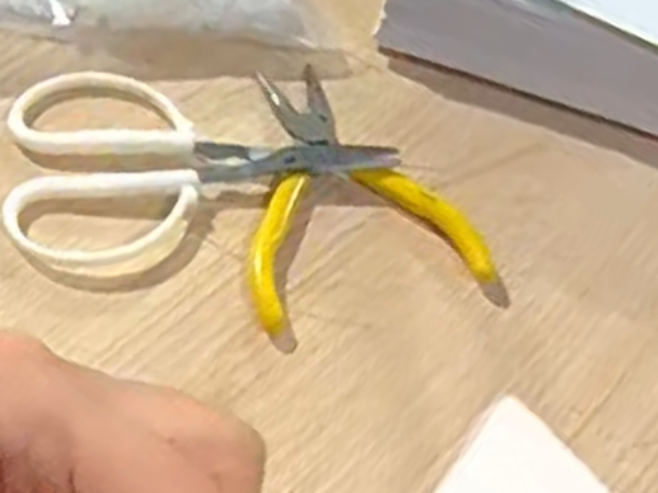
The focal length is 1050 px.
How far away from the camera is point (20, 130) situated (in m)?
0.391

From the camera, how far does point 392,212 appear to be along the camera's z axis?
1.329 feet

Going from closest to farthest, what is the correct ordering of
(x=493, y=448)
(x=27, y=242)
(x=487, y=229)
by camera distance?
(x=493, y=448) < (x=27, y=242) < (x=487, y=229)

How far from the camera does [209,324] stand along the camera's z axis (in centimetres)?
37.1

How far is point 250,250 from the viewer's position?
383mm

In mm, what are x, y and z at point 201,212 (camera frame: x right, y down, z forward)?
(-48, -13, 389)

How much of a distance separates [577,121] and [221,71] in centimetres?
14.4

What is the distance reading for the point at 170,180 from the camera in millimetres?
387

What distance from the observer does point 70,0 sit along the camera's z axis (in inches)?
16.35

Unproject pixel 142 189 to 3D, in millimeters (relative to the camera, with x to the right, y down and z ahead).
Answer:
(-69, -21, 385)

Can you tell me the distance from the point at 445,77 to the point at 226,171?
0.105 metres

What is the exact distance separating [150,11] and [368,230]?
0.412 ft

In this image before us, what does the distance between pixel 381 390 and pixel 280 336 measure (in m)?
0.039

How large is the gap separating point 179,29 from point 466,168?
128 millimetres

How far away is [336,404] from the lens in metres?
0.363

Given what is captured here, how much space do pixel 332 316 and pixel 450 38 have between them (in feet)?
0.423

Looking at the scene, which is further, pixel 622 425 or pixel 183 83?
pixel 183 83

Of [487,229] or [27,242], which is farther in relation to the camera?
[487,229]

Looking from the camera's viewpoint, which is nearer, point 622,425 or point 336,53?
point 622,425

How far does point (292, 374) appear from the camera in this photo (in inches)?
14.40

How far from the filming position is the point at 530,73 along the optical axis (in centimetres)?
43.4

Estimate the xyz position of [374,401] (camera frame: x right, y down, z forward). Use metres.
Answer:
(0.015, 0.053, 0.366)

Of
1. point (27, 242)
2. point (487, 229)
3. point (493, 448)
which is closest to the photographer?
point (493, 448)
